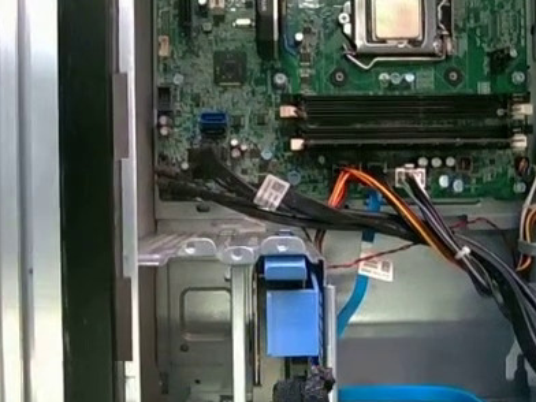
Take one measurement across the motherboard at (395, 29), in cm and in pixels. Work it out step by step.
Real span ~ 24.2 cm
Opposite edges: (157, 29), (527, 29)
Apparent span = 527 - 157 = 370 px
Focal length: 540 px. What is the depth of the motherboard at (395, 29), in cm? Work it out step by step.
Depth = focal length * real span / apparent span = 540 * 24.2 / 370 = 35.3 cm
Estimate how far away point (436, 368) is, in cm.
37.3
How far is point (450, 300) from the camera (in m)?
0.37
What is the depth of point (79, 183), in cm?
19.6
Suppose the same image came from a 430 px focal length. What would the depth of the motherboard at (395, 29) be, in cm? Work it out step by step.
Depth = focal length * real span / apparent span = 430 * 24.2 / 370 = 28.1 cm
